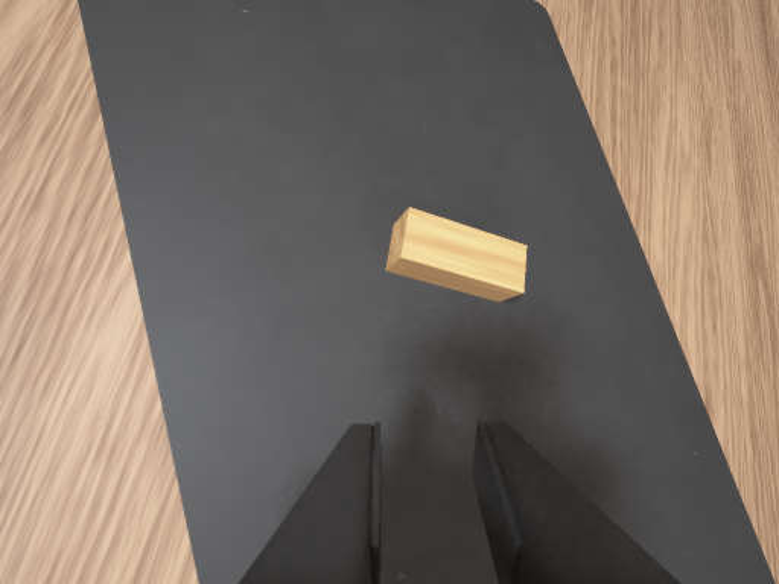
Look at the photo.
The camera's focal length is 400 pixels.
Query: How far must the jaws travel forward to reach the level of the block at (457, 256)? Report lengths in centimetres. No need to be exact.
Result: 9 centimetres
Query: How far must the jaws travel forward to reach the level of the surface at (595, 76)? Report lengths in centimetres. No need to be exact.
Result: 22 centimetres
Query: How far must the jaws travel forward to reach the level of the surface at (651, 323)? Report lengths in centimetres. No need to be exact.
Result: 12 centimetres
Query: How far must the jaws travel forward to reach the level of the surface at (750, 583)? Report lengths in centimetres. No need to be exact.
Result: 5 centimetres
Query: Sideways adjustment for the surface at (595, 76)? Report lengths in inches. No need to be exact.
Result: Right: 5 inches
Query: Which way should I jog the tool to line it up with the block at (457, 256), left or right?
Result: Right
